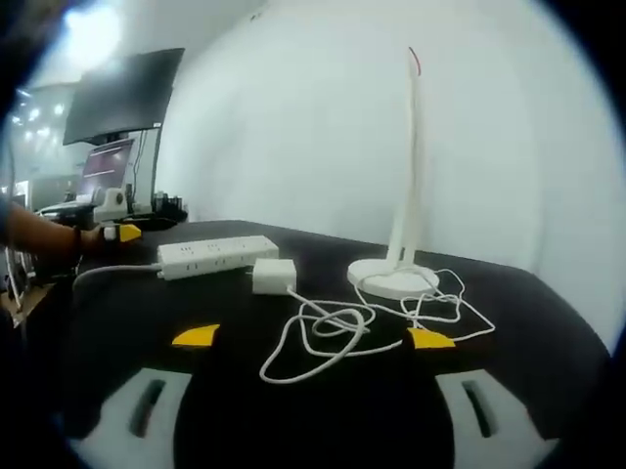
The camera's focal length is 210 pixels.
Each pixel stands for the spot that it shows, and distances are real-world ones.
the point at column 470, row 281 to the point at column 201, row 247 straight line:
0.467 m
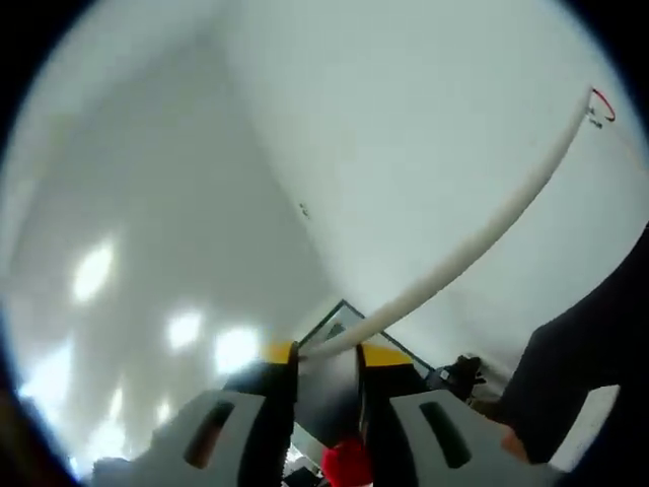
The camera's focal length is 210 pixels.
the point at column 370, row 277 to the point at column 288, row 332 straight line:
1.561 m
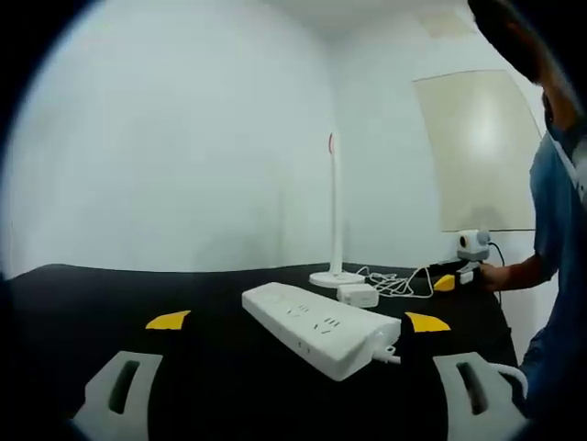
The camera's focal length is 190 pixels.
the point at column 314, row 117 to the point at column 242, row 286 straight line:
0.880 m
